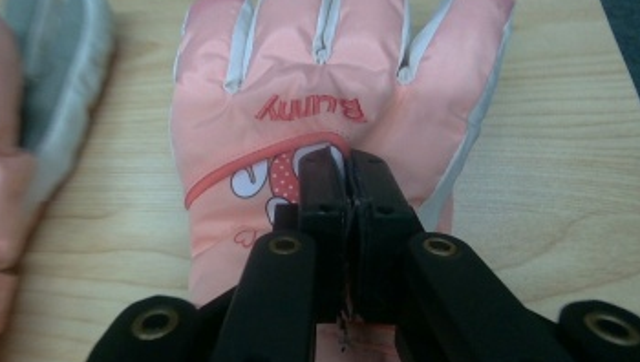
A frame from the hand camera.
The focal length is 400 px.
How far off is the pink glove @ (x=342, y=119) from whoever took this picture? Answer in a sentence. It's roughly 12.7 centimeters from the lens.
Which sits further from the lens, the point at (x=280, y=289) or the point at (x=211, y=187)? Answer in a sentence. The point at (x=211, y=187) is further away.
Estimate, in the real 3D scene, the distance from the point at (x=28, y=31) to the pink glove @ (x=342, y=119). Answer in a sentence. It comes to 15.9 centimeters.
Which of these two is further from the camera: the point at (x=28, y=31), the point at (x=350, y=66)? Tell me briefly. the point at (x=28, y=31)
is the point at (x=598, y=59) closer than 10 centimeters to the camera no
Can you measure the point at (x=57, y=212) to the point at (x=211, y=187)? Answer in a sentence. It comes to 9.2 centimeters.
